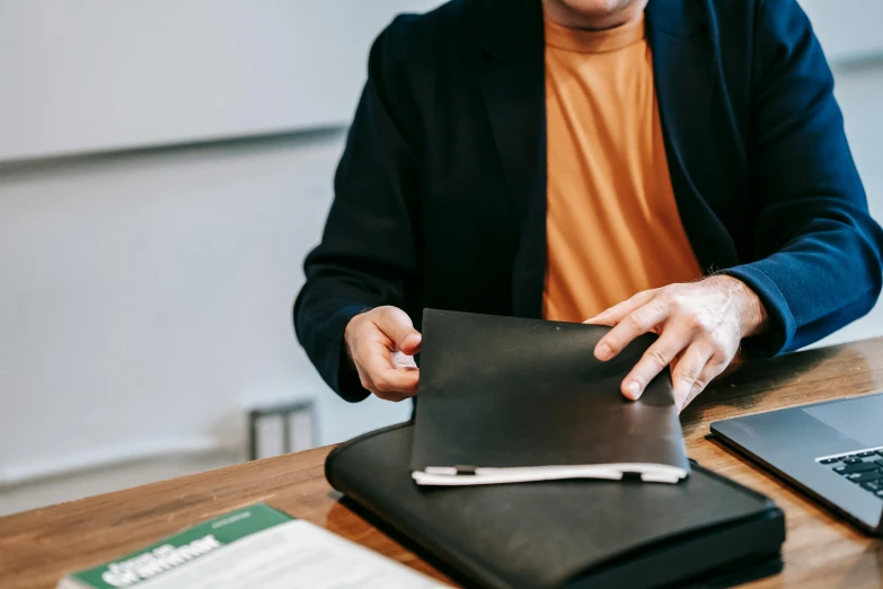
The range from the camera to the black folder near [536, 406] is 131 cm.
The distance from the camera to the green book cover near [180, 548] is 119 cm.
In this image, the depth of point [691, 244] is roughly 185 cm.
